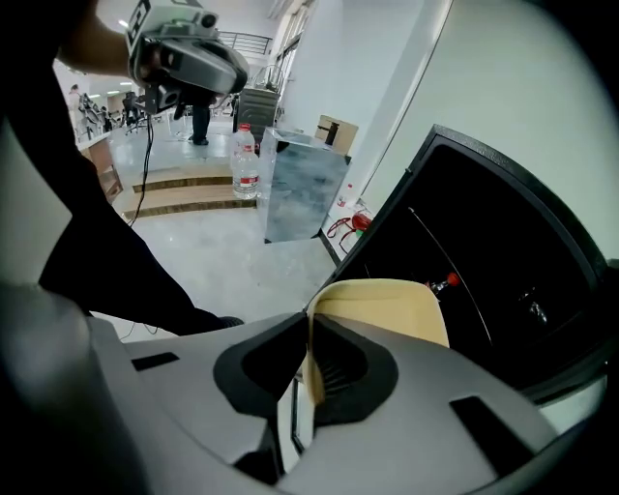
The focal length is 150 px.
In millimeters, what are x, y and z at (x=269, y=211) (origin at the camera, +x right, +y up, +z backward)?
(-291, 245, -1036)

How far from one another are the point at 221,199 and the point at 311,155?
1.10 m

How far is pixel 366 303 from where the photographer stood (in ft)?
0.46

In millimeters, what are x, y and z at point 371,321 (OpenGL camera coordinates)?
(66, -81, -136)

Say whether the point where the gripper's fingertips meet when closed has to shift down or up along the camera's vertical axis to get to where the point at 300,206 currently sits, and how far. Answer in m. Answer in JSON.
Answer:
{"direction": "up", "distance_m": 0.352}

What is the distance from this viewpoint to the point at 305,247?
1389mm

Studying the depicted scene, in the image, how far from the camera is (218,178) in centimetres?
147.2

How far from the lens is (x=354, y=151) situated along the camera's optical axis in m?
0.93

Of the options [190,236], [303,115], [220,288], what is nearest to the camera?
[220,288]

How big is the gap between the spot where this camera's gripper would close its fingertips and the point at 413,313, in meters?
0.14

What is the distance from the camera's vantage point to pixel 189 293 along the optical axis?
2.687 feet

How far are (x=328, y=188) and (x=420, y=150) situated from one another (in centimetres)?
88.4

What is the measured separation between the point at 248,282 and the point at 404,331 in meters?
1.06

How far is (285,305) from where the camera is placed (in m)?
0.98

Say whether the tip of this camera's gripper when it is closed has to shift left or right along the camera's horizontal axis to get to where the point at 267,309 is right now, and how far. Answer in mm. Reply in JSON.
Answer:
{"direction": "left", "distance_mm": 278}

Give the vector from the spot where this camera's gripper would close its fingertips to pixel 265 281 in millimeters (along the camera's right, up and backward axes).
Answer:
(-322, -229, -953)

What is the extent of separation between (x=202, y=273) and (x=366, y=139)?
152.3cm

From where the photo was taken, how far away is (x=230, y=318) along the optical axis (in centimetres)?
73.2

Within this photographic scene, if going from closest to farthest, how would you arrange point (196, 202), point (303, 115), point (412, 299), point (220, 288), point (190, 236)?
1. point (412, 299)
2. point (220, 288)
3. point (190, 236)
4. point (196, 202)
5. point (303, 115)

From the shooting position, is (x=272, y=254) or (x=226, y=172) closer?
(x=272, y=254)

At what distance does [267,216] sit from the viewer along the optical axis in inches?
41.95

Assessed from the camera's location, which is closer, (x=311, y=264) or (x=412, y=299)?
(x=412, y=299)

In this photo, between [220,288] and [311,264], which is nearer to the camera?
[220,288]

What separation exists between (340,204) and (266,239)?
28.15 inches

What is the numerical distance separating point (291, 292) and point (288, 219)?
57.6cm

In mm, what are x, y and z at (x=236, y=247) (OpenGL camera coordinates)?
(-625, -21, -1180)

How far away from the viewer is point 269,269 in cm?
114.0
